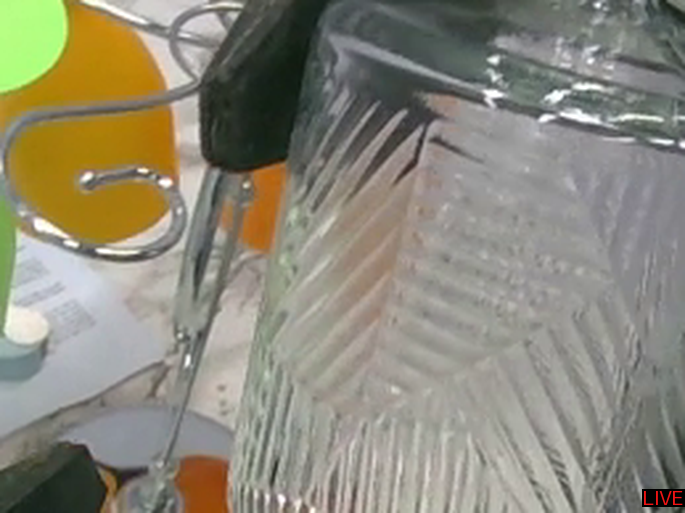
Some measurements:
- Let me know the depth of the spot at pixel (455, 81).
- ~0.106 m.
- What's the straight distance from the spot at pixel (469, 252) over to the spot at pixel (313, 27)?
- ~0.045 m.
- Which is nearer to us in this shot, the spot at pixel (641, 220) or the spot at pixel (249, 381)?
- The spot at pixel (641, 220).
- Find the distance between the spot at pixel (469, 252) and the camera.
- ~0.107 m.
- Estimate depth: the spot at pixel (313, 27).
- ~0.138 m.
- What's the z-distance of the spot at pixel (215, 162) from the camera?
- ~0.138 m.
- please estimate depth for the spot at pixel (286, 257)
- ~0.125 m.
